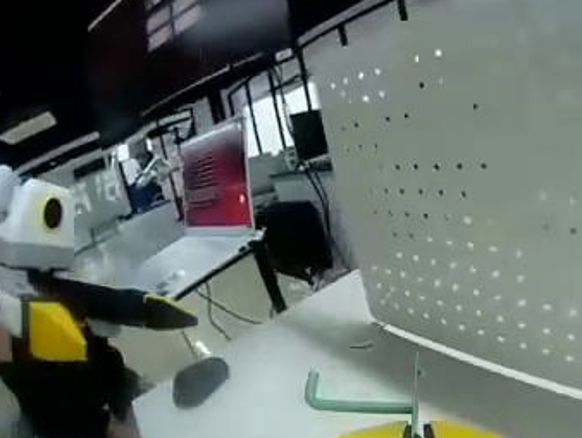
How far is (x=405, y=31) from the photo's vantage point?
0.292m

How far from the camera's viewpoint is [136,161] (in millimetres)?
5277

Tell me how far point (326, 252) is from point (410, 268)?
7.743 feet

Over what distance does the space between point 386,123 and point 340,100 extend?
0.251 ft

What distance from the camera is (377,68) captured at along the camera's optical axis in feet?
1.104

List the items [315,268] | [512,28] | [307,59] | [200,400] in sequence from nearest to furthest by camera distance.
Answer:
[512,28], [200,400], [315,268], [307,59]

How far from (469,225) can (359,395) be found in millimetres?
229

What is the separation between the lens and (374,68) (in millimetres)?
341

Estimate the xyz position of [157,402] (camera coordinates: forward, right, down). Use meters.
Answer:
(0.481, -0.223, 0.260)

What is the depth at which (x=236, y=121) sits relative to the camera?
28.80 inches

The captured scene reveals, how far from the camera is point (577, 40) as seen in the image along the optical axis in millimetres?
166

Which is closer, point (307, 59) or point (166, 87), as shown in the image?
point (166, 87)

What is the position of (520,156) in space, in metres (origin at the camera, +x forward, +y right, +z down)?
(0.236, 0.171, -0.052)

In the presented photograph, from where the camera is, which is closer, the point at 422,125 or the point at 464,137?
the point at 464,137

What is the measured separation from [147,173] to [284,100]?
2.411 meters

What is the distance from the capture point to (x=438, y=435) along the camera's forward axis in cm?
8.2

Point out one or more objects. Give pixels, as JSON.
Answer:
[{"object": "green hook", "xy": [359, 406]}]

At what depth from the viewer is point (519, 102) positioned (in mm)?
223
